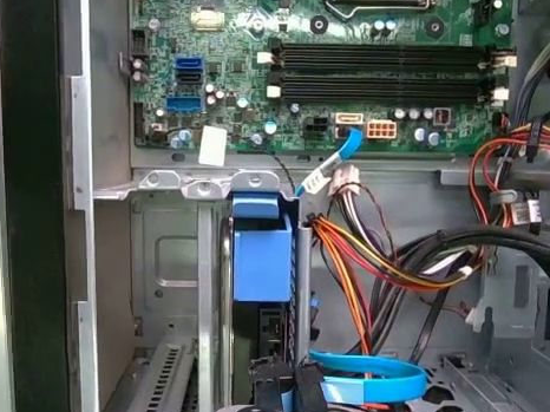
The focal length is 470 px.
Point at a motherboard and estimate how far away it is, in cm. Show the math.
Position in the image: (288, 33)
Endpoints: (131, 34), (511, 37)
Size in the image = sqrt((511 - 131)**2 + (37 - 34)**2) = 380 px
True size ~ 25.0 cm
Depth = focal length * true size / size in the image = 470 * 25.0 / 380 = 30.9 cm
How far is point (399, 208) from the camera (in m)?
0.328
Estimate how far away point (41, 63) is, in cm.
15.1
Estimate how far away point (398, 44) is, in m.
0.305
